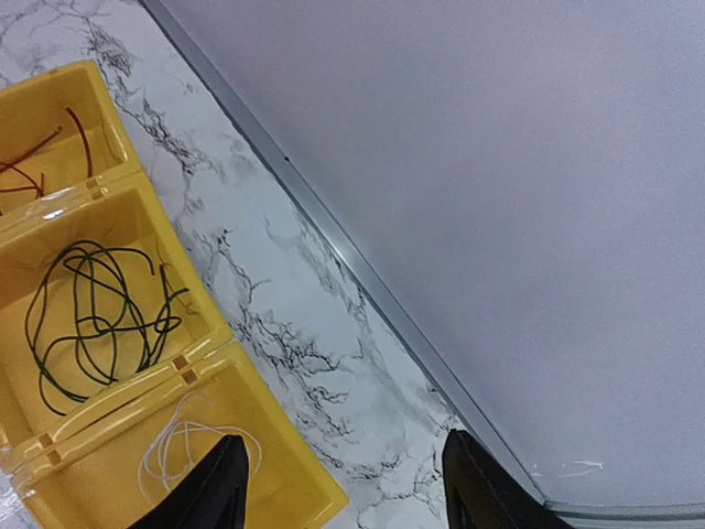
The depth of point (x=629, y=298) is 8 inches.
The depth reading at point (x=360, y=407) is 12 inches.
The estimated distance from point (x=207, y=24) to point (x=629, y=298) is 18 inches.
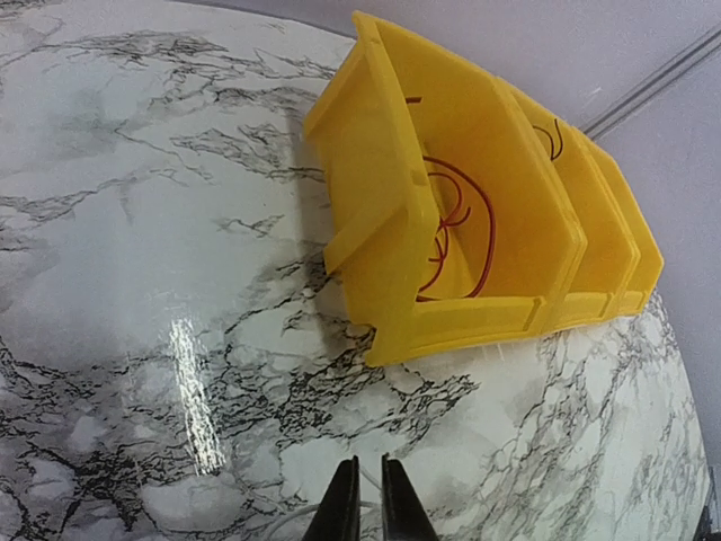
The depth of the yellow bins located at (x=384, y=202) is 6 inches.
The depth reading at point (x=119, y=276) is 5 inches.
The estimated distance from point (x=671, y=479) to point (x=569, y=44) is 24 inches.
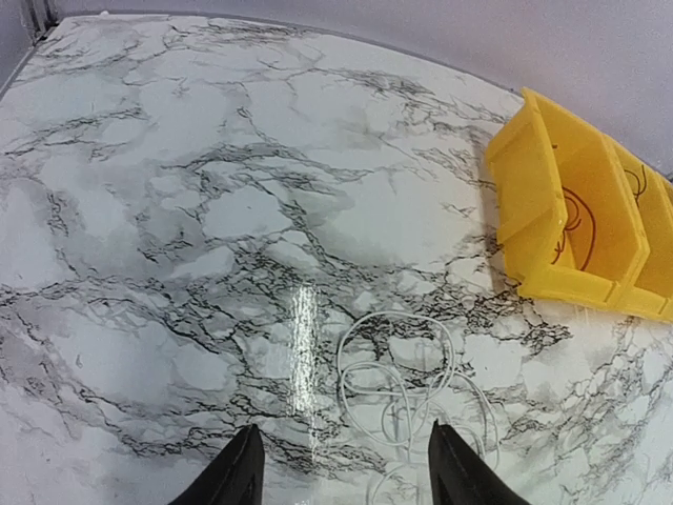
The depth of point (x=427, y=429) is 8 inches.
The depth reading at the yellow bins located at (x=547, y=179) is 9 inches.
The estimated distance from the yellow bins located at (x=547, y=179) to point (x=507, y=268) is 3 inches.
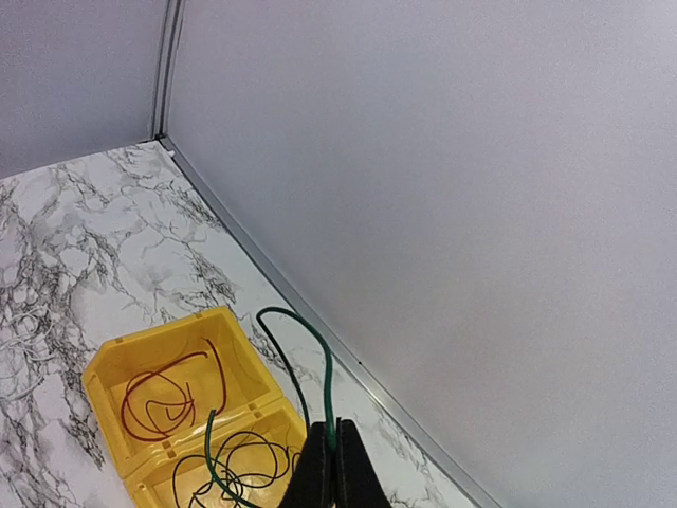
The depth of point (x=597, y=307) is 10 inches.
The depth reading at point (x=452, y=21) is 11 inches.
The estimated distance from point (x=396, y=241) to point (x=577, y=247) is 7 inches.
